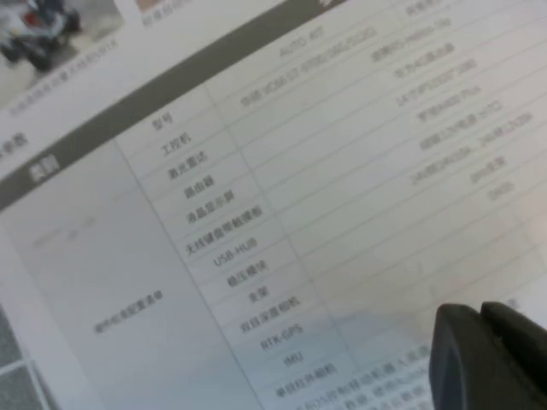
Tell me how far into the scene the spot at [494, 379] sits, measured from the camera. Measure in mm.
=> approx. 80 mm
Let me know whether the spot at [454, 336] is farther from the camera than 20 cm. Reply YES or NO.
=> NO
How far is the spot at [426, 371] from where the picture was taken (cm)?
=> approx. 14.8 cm
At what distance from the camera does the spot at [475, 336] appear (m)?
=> approx. 0.093 m
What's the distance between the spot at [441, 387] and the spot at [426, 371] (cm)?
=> approx. 4.5 cm
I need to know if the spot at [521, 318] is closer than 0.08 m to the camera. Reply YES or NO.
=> NO
